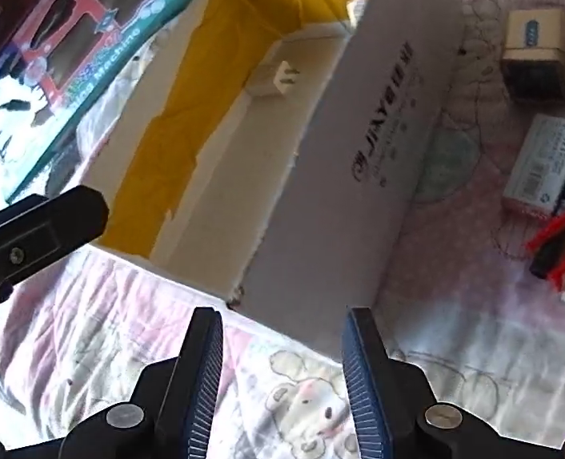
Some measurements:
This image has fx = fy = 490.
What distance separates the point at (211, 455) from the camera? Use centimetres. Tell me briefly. The point at (211, 455) lies at roughly 33.1 centimetres from the camera.
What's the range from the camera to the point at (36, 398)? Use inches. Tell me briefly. In camera coordinates, the point at (36, 398) has a depth of 19.2 inches.
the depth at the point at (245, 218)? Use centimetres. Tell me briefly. From the lens, the point at (245, 218) is about 43.1 centimetres away.
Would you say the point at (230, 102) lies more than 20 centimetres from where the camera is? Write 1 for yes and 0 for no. 1
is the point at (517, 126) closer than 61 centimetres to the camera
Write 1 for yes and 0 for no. 1
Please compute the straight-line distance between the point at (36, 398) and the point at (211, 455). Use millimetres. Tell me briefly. The point at (36, 398) and the point at (211, 455) are 278 millimetres apart.
